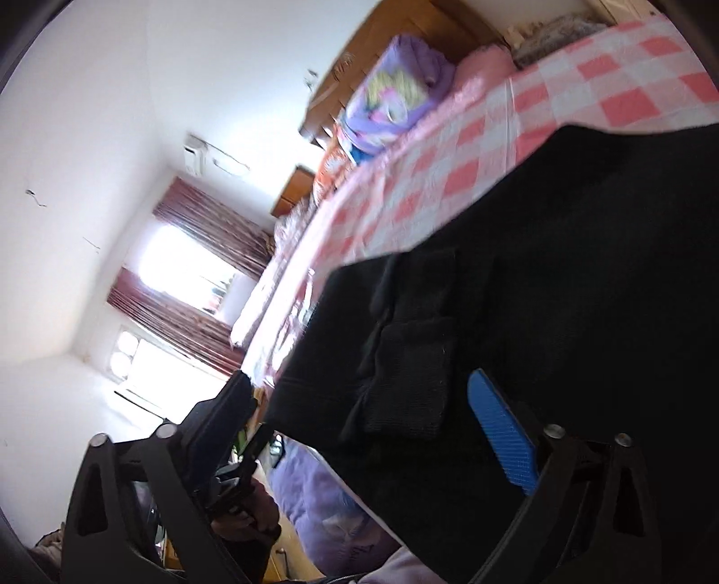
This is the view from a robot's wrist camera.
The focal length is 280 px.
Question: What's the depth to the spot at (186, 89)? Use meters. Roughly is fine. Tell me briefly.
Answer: About 1.9 meters.

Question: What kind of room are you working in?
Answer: A bedroom.

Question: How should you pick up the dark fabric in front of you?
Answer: Pinch a fold gently and lift slowly.

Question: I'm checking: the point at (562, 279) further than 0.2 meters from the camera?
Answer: no

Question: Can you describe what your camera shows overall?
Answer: The view is tilted and shows a bed with a red-and-white checked cover, with dark fabric spread over the near part and colourful bedding piled by a wooden headboard. Bright windows with striped curtains are set in the pale walls beyond. Dark gripper parts, one with a blue pad, are visible along the bottom.

